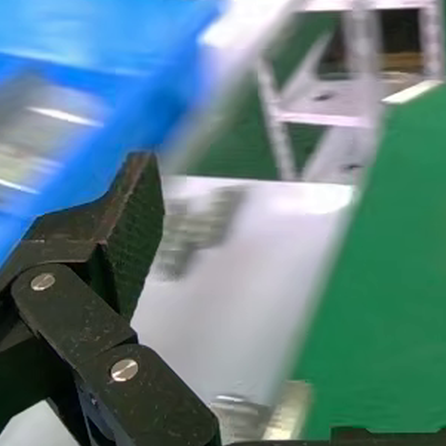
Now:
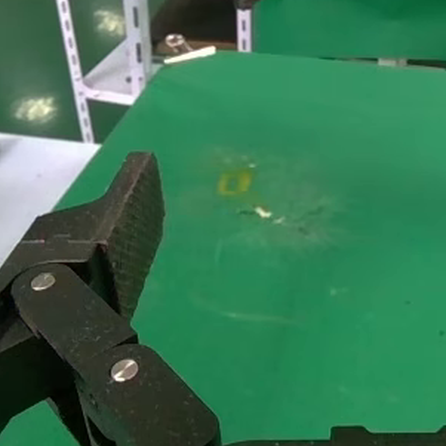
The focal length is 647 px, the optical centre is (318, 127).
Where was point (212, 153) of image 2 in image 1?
out of view
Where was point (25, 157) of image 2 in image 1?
[269, 204]
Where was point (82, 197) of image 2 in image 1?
[352, 255]
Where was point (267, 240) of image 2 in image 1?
out of view
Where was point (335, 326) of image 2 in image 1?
out of view
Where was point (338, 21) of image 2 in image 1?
out of view
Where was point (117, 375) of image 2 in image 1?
on the gripper
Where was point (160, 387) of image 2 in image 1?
on the gripper
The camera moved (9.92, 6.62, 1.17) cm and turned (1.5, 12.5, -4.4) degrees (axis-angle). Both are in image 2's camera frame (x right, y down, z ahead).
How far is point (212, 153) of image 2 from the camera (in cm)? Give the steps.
Same point in image 1: out of view, so can't triangulate
Estimated depth ≈ 62.4 cm
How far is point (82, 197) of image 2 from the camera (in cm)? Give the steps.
Same point in image 1: (352, 255)
Lens distortion: small
Corrected for the turn = (352, 255) rotated by (-1.5, -12.5, 4.4) degrees = (199, 271)
Shift in x = 199 − 82 = 117 px
Pixels from centre = 199 − 318 = -119 px
Depth = (focal length × move right − pixels from centre × move ahead) ÷ shift = (647 × 9.92 − (-119) × 1.17) ÷ 117 = (6418.24 − (-139.23)) ÷ 117 = 6557.47 ÷ 117 = 56.0 cm
